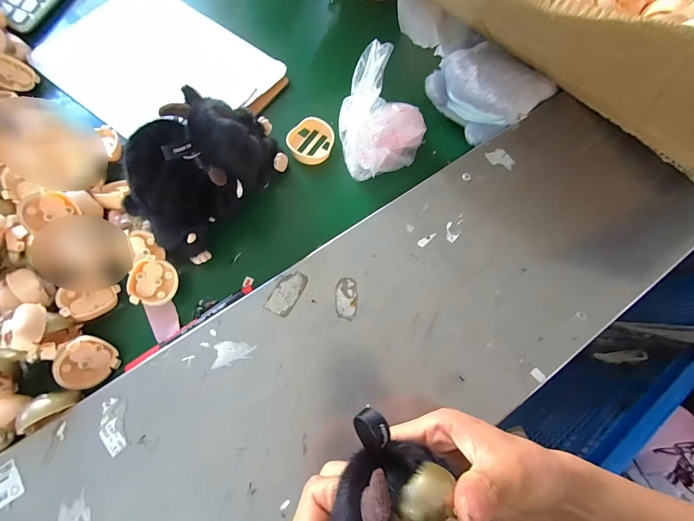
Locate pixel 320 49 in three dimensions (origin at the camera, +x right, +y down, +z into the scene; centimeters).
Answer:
(-3.9, -31.2, 48.5)

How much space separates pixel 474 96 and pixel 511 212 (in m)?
0.150

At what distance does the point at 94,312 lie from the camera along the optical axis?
0.339 m

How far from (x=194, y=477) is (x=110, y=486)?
71mm

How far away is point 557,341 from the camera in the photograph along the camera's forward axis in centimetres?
33.4

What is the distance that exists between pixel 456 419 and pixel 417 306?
120 mm

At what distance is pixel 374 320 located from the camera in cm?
33.3

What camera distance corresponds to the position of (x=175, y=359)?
1.026 ft

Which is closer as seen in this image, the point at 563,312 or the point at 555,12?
the point at 555,12

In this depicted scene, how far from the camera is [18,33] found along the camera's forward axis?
0.457 m

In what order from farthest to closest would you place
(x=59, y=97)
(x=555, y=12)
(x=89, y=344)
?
(x=59, y=97)
(x=89, y=344)
(x=555, y=12)

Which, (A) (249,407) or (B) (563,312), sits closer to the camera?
(A) (249,407)

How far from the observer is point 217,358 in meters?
0.316

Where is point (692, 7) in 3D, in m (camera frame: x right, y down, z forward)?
(0.308, -0.226, 0.294)

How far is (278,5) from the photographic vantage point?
51.1 centimetres

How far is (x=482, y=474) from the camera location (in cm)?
18.9

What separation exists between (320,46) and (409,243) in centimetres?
34.2

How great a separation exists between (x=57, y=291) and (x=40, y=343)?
2.47 inches

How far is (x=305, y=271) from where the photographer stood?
1.138 feet

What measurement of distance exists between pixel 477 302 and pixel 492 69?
29.7cm

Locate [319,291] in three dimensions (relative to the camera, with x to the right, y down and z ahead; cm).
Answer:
(-2.9, 3.2, 34.1)

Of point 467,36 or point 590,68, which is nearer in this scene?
point 590,68

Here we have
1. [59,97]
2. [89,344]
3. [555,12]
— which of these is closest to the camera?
[555,12]
